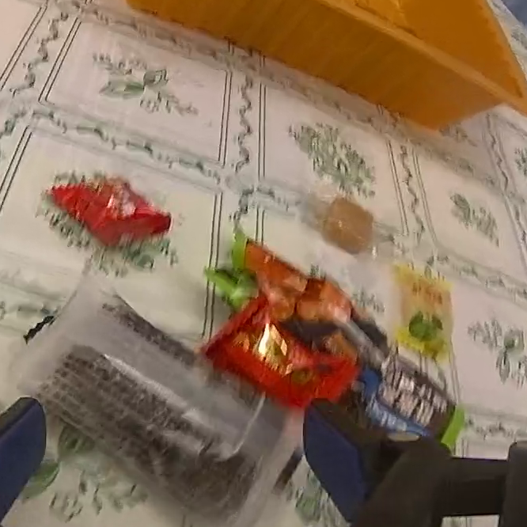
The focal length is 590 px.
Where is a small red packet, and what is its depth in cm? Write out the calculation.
Pixel: (108, 213)
Opposite edges: (91, 234), (128, 183)
Span in the image = √((128 - 91)² + (234 - 183)²) = 63 px
Real span ≈ 2.2 cm
Distance = focal length · real span / span in the image = 590 · 2.2 / 63 = 20.6 cm
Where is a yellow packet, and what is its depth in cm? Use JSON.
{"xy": [424, 312], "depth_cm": 23.8}
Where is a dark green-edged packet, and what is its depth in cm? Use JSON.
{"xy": [408, 391], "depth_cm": 20.3}
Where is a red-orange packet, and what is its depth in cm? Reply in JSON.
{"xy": [274, 355], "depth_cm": 18.6}
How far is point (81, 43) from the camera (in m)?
0.265
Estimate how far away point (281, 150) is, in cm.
27.5
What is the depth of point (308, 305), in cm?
19.8
